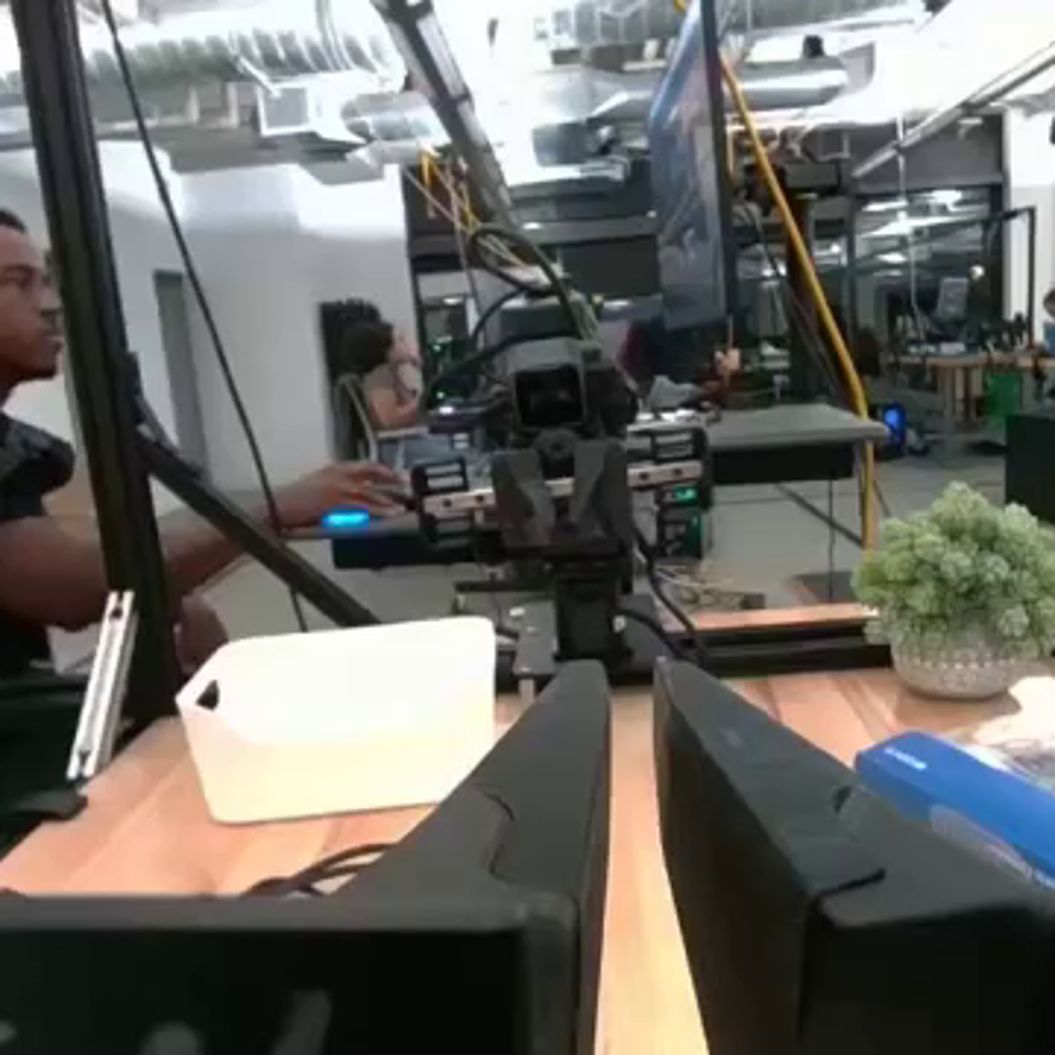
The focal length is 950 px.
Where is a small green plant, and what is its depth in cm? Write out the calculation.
Location: (971, 569)
Opposite edges: (945, 642), (997, 509)
Span in pixels = √((997 − 945)² + (642 − 509)²) = 143 px
True span ≈ 10.0 cm
Depth = focal length × true span / span in pixels = 950 × 10.0 / 143 = 66.4 cm
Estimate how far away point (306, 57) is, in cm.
389.5
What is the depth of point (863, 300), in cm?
539.9
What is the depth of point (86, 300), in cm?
71.4
